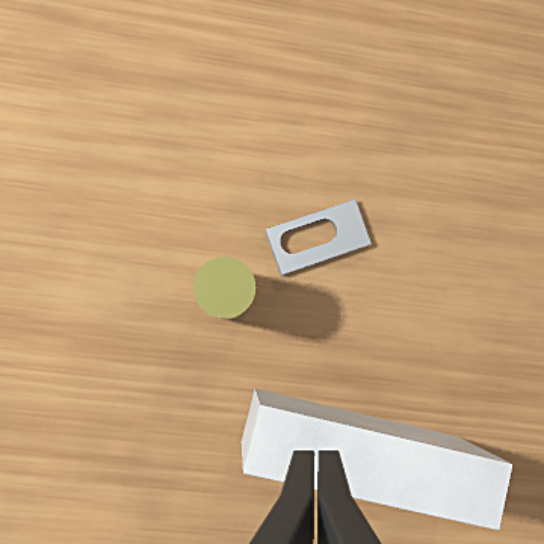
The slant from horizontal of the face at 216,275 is 0 degrees.
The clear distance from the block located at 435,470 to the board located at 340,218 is 7.7 cm.
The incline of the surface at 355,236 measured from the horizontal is 0 degrees.
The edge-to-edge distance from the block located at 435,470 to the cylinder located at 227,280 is 4.9 cm.
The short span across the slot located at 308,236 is 1.7 cm.
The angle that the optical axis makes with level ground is 85 degrees.
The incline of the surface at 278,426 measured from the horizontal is 0 degrees.
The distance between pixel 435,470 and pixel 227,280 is 15.5 cm.
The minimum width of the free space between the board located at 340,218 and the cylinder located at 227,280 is 2.2 cm.
